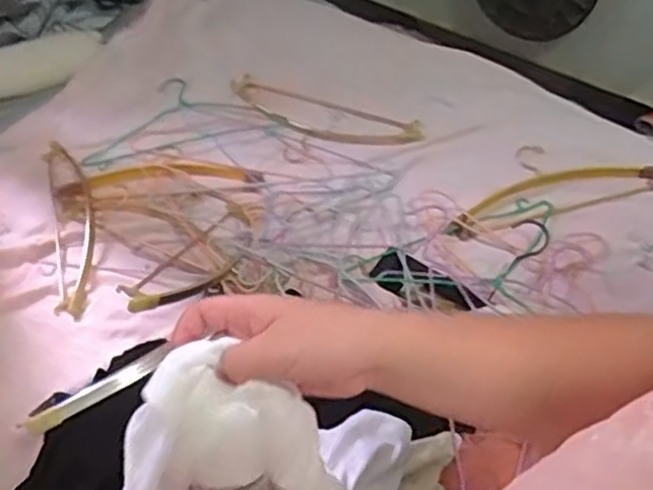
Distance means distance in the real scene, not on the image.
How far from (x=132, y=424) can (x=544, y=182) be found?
0.874m

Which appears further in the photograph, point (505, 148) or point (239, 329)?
point (505, 148)

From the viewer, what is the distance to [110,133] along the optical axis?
1.288 metres

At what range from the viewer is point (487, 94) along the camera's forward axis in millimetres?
1259

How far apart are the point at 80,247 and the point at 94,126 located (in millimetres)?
273

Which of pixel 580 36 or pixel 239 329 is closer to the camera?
pixel 239 329

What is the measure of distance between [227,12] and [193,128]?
26.7 centimetres

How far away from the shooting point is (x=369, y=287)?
3.288ft

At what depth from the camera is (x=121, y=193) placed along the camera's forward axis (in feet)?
3.880

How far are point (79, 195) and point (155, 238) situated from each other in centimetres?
16.7

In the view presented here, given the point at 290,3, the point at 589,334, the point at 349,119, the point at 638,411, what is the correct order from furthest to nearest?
the point at 290,3, the point at 349,119, the point at 589,334, the point at 638,411

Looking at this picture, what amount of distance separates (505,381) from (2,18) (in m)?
1.258

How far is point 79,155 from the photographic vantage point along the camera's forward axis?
1.262 metres

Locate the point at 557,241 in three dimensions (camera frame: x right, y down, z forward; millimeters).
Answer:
(345, -4, 1079)

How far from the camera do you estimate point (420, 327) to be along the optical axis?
41.0 cm

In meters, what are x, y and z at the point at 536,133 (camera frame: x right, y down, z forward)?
(0.345, -0.183, 1.187)

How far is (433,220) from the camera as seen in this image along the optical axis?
42.45 inches

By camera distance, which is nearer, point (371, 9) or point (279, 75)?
point (279, 75)

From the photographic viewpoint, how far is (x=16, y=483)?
35.97 inches

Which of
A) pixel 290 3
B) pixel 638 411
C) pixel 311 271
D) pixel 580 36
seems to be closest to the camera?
pixel 638 411

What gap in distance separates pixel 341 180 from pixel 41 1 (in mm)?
737

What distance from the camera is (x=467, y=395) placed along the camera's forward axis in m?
0.407

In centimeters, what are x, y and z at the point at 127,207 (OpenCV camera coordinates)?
(-33.4, -6.3, 117.8)
